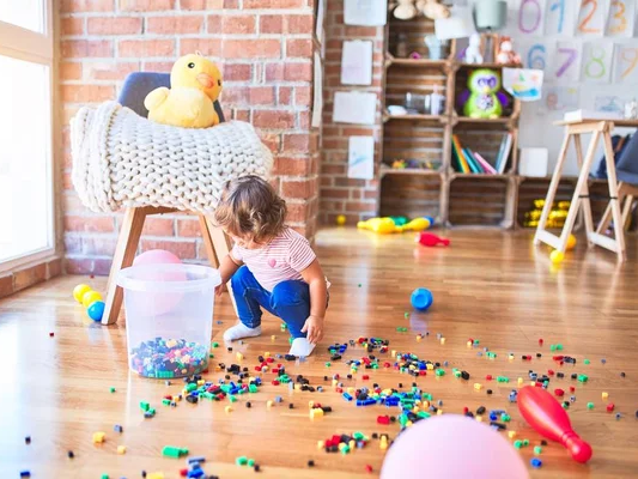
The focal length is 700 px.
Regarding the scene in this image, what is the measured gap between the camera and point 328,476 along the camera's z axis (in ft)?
3.77

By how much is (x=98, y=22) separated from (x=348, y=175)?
8.35 ft

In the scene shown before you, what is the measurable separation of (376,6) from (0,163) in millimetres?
3075

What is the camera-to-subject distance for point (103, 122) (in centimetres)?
194

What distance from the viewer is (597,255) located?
3715mm

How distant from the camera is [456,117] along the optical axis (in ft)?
15.8

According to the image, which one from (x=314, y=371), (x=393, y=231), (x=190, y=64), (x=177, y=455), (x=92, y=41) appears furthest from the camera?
(x=393, y=231)

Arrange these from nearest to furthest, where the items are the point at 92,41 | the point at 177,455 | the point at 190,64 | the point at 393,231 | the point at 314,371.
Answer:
the point at 177,455
the point at 314,371
the point at 190,64
the point at 92,41
the point at 393,231

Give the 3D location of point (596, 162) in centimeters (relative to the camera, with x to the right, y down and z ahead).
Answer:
(198, -55, 503)

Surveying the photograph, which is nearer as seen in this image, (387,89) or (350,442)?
(350,442)

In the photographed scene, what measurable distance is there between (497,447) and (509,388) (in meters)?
0.69

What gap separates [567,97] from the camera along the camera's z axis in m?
5.05

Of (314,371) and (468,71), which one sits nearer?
(314,371)

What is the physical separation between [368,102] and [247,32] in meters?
2.31

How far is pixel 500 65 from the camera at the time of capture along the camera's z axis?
4.76 m

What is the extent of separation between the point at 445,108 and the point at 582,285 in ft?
7.63

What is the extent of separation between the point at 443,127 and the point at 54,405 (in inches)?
161

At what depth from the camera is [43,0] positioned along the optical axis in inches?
100

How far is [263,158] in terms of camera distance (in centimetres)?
207

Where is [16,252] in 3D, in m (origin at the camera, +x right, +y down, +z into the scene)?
(-1.07, 0.04, 2.48)

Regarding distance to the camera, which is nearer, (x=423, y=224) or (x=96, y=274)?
(x=96, y=274)

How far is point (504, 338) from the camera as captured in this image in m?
2.03

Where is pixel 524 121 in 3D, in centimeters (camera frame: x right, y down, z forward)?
(148, -85, 508)
